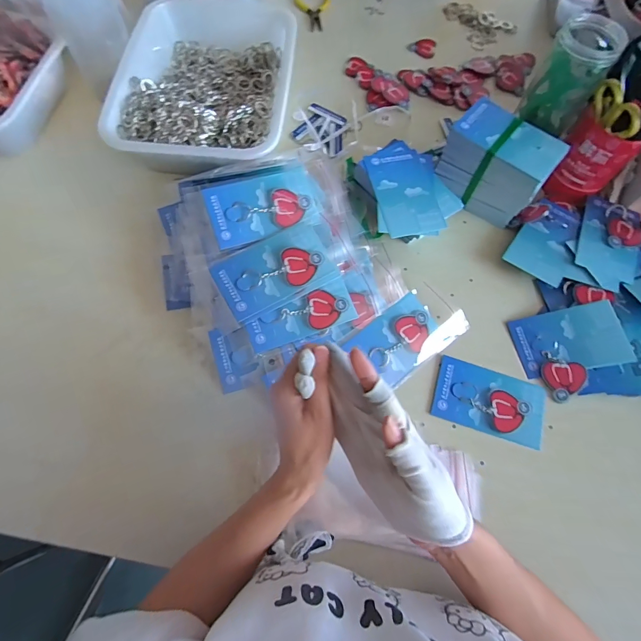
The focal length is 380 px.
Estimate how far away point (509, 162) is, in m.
0.497
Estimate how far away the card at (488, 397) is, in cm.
47.3
